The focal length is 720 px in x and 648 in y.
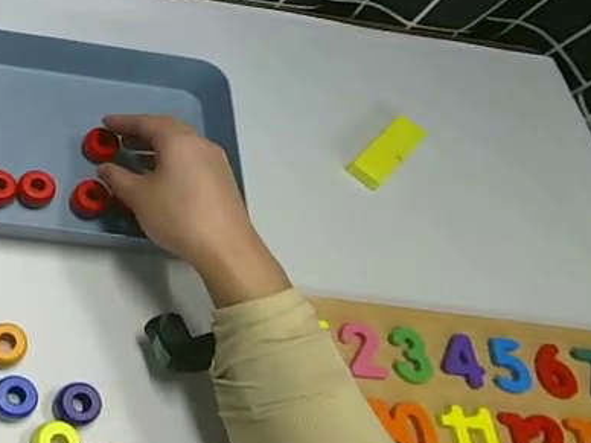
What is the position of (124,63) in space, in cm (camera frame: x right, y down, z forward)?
(-13.4, -14.4, 59.5)

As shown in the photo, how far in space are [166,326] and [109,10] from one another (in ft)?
1.042

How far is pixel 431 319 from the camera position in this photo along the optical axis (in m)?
0.620

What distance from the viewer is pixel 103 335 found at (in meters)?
0.499

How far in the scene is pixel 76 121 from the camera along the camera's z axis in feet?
1.840

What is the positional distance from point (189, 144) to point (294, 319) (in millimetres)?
132

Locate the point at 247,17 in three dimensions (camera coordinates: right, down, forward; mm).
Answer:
(-36, -210, 686)

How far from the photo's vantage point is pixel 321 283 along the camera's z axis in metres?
0.611

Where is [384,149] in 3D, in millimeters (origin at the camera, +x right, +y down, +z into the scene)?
(74, -70, 684)

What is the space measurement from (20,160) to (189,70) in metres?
0.171

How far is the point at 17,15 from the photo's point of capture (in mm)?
563

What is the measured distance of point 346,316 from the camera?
0.588 m

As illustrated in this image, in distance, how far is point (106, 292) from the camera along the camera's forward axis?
0.513 m

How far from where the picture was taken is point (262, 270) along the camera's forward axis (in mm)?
443

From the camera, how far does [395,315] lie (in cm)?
60.6
